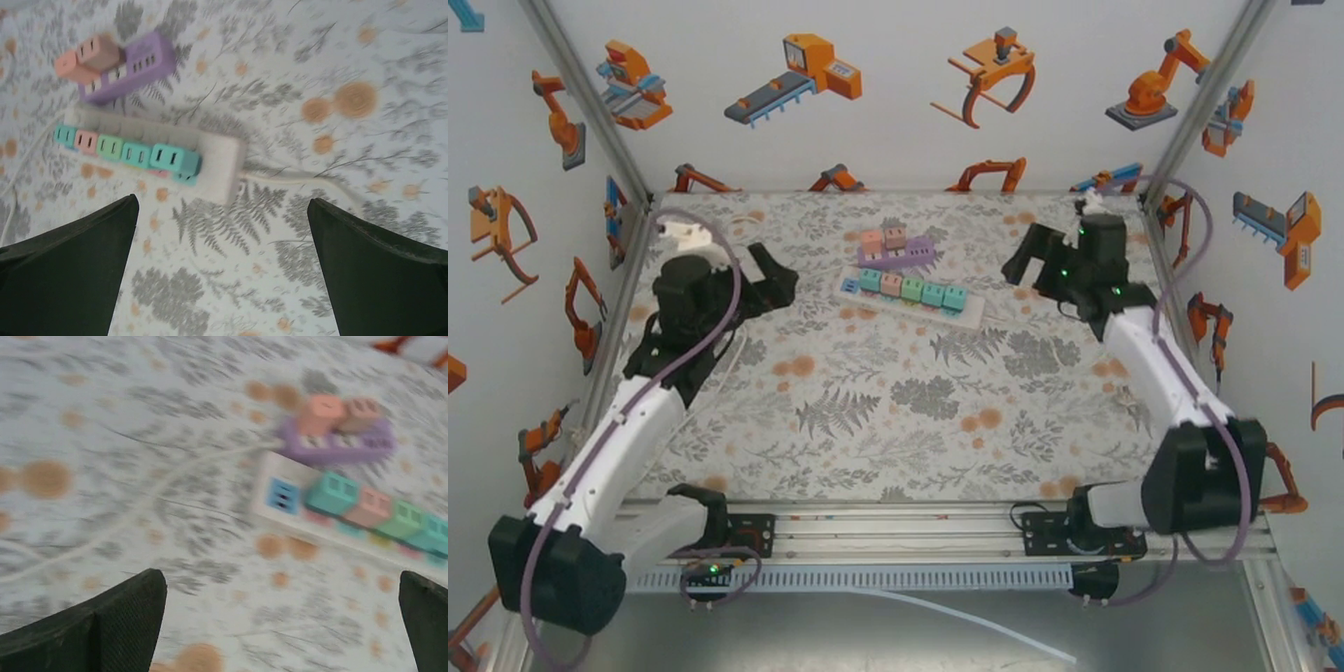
> How far is it from the fingertips to the strip near (279,476), in cm?
27
